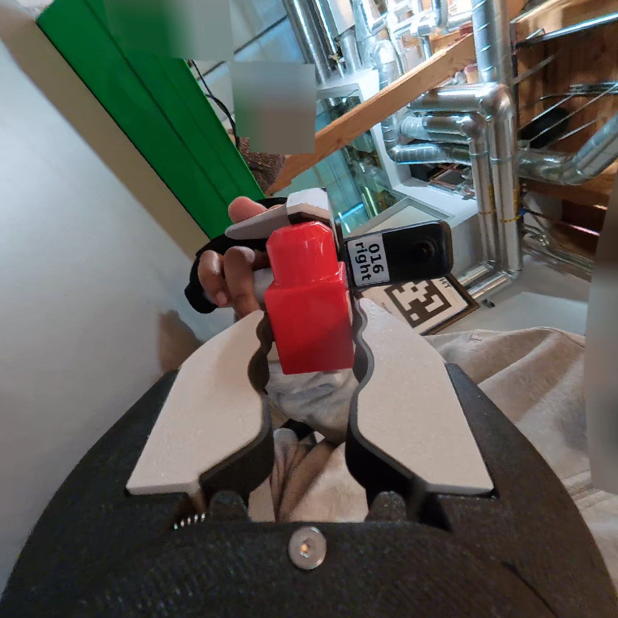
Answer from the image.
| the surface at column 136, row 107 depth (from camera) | 371 millimetres |
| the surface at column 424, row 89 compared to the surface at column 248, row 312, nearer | The surface at column 248, row 312 |
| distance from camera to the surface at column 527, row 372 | 335 millimetres |
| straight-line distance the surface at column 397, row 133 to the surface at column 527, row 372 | 4268 millimetres |
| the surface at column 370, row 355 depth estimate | 95 millimetres |
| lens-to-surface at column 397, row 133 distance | 3936 millimetres |
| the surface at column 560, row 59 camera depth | 2692 millimetres |
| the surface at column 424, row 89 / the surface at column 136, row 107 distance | 3076 millimetres |
